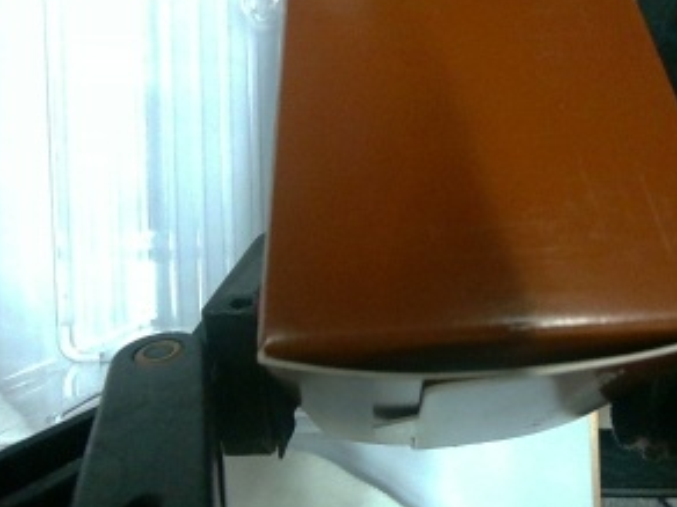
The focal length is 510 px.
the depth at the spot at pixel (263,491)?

7.2 in

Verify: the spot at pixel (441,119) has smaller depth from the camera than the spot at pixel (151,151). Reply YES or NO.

YES

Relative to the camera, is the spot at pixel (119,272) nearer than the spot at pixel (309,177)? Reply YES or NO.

NO

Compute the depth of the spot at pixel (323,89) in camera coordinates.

3.1 in

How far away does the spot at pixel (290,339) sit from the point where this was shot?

2.5 in

